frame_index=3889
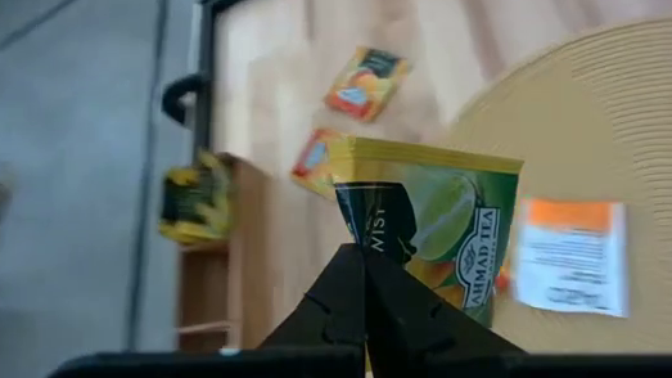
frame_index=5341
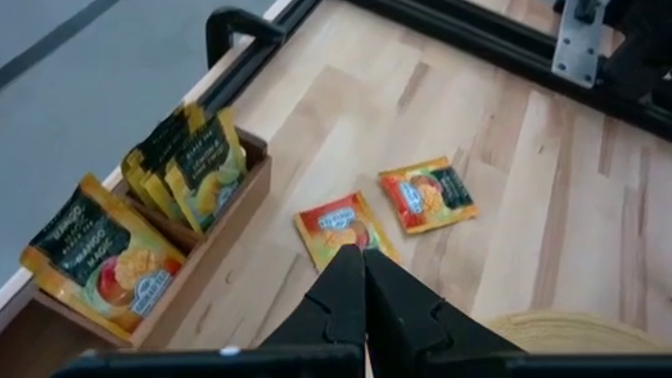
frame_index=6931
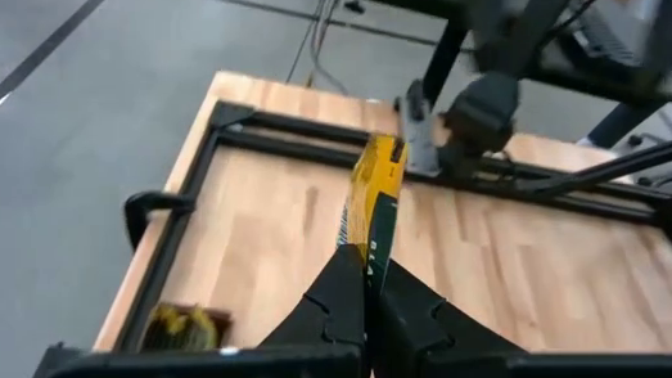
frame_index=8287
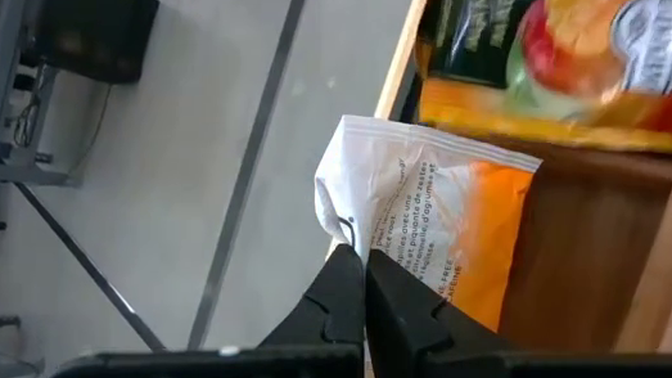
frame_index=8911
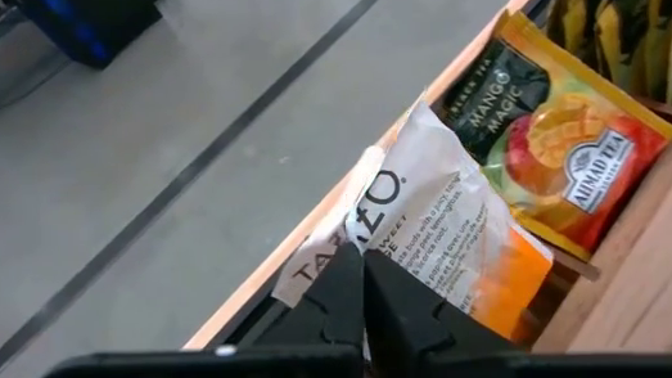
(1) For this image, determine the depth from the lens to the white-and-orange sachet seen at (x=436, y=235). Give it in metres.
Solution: 0.118 m
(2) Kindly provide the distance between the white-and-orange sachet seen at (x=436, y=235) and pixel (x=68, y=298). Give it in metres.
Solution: 1.610 m
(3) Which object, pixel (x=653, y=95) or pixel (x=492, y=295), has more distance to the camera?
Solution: Pixel (x=653, y=95)
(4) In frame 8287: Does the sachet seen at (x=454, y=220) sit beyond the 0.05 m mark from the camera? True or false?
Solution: True
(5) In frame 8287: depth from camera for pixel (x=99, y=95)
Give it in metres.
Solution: 2.430 m
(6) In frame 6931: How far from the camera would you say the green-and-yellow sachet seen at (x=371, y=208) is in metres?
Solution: 0.096 m
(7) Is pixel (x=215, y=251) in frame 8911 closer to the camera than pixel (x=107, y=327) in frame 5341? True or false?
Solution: False
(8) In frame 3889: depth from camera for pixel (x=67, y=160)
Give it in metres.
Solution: 2.246 m
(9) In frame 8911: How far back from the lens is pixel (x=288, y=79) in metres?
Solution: 1.602 m
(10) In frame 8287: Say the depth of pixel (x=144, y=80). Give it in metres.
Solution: 2.125 m
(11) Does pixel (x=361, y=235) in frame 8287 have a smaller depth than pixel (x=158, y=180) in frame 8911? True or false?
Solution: True
